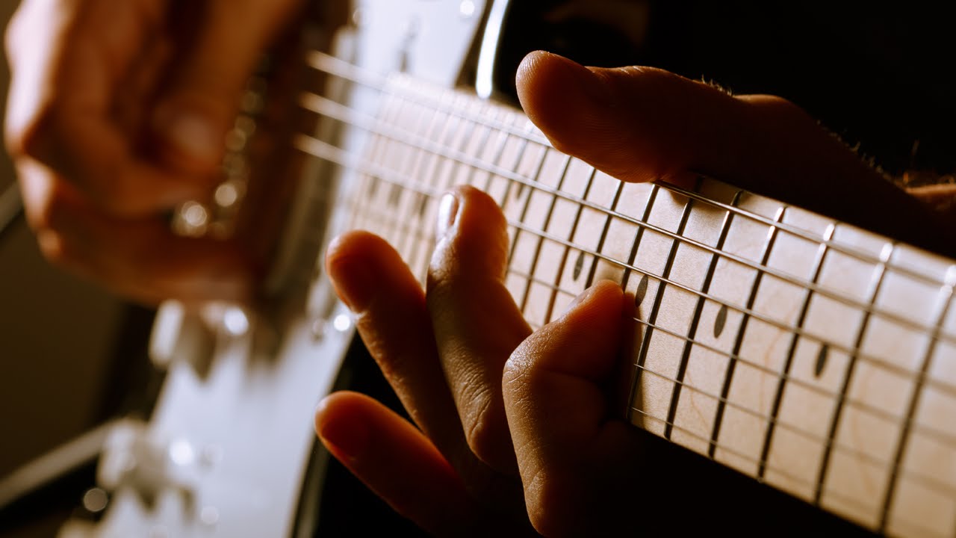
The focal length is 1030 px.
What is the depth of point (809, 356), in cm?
17.6
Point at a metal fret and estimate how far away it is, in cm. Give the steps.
Position in the image: (850, 371)
Opposite edges: (813, 501), (890, 243)
Size in pixels = sqrt((890 - 813)^2 + (501 - 243)^2) = 269 px
Physical size ≈ 4.5 cm
Depth = focal length * physical size / size in pixels = 1030 * 4.5 / 269 = 17.2 cm
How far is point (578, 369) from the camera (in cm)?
19.9
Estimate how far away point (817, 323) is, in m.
0.176
